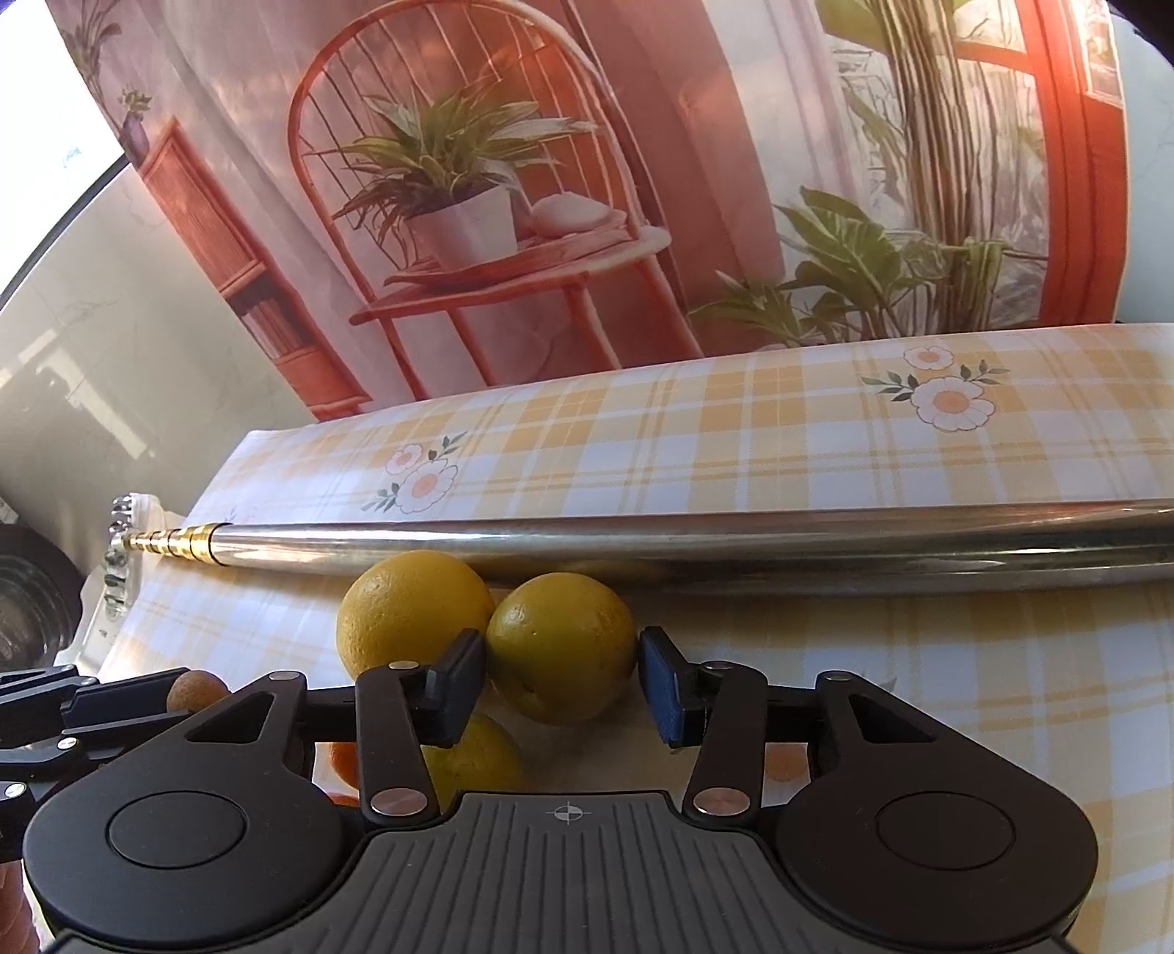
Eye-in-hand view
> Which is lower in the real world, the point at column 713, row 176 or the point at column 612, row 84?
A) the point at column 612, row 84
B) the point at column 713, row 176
B
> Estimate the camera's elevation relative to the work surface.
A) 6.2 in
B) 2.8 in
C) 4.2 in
A
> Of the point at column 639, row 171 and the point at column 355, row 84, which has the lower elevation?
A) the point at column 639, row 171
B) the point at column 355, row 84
A
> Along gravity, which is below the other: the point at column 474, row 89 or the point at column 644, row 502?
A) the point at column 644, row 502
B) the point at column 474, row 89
A
